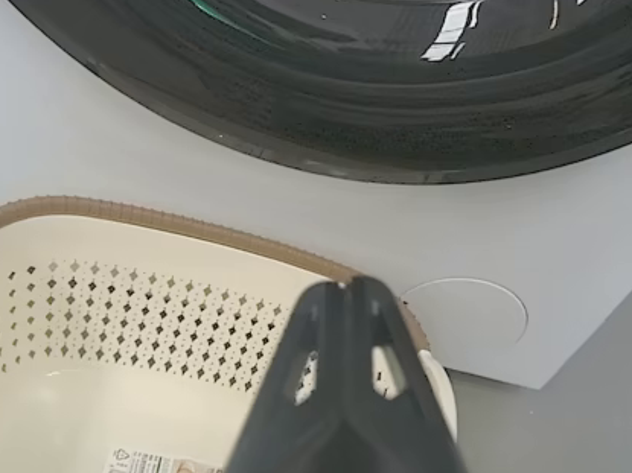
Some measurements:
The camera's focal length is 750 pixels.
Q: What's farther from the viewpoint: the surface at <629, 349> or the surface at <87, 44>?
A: surface at <629, 349>
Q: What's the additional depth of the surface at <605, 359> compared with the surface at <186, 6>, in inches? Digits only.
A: 13.8
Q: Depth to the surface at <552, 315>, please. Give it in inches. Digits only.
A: 22.4
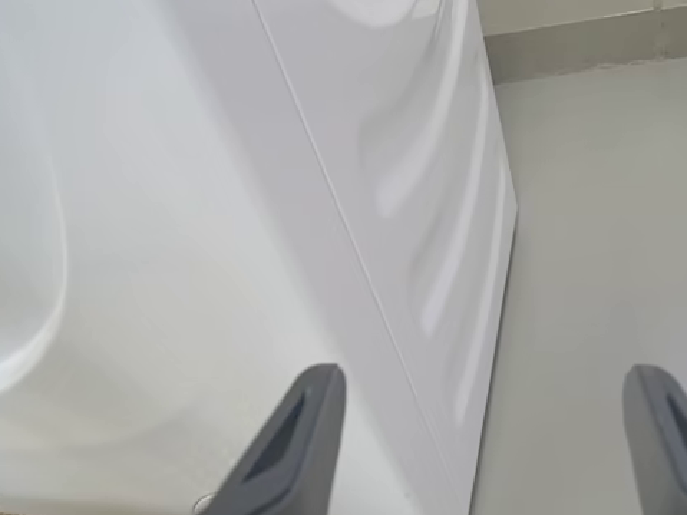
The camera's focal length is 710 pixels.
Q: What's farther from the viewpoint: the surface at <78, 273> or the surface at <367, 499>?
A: surface at <367, 499>
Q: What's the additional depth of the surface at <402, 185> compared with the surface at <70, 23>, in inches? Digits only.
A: 6.6
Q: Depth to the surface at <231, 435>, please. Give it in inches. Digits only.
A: 15.6
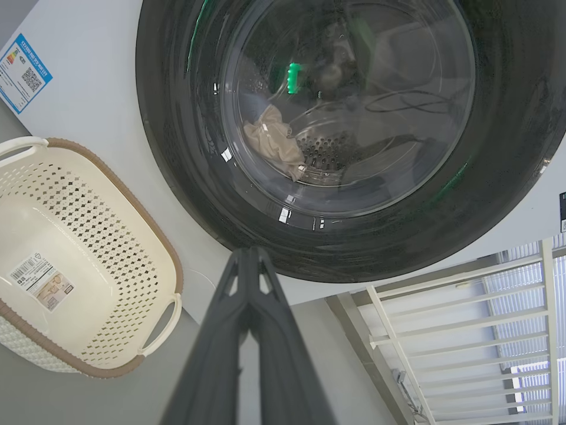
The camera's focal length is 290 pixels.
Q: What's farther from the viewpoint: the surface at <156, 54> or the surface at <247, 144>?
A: surface at <247, 144>
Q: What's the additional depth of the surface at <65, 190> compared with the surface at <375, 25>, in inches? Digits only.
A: 3.1
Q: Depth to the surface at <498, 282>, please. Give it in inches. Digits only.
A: 53.1
